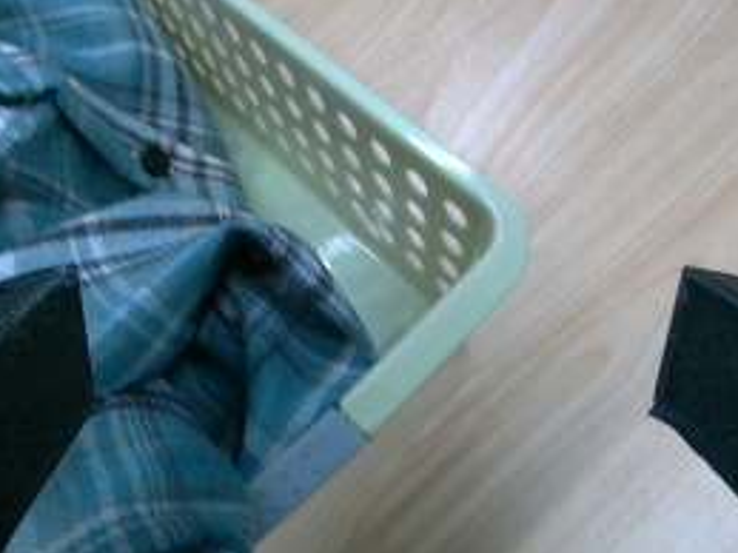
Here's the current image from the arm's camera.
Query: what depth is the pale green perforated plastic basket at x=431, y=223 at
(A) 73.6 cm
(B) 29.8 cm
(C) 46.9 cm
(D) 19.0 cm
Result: (D) 19.0 cm
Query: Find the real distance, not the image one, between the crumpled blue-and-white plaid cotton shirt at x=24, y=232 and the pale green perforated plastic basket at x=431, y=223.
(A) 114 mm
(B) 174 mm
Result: (A) 114 mm
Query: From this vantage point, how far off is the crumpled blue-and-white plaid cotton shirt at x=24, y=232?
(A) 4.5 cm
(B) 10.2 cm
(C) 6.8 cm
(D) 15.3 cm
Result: (D) 15.3 cm
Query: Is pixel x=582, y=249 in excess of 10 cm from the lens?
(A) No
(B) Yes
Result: (B) Yes
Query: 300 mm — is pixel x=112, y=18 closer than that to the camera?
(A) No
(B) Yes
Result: (B) Yes
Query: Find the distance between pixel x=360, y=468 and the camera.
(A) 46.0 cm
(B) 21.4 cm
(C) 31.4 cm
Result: (B) 21.4 cm
